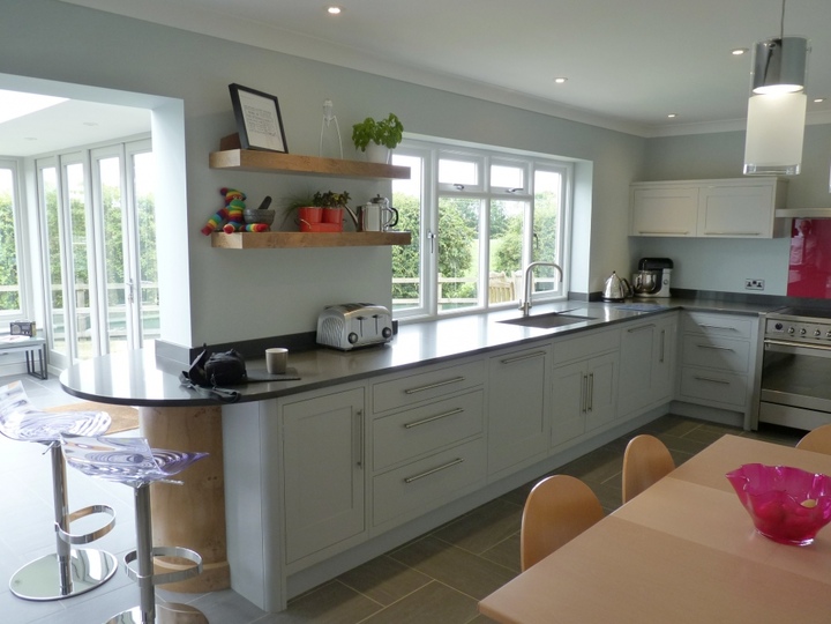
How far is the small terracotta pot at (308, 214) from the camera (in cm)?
303.7
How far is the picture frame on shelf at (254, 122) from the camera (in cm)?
280.3
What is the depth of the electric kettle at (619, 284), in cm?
535.9
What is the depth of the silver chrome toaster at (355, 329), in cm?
320.9
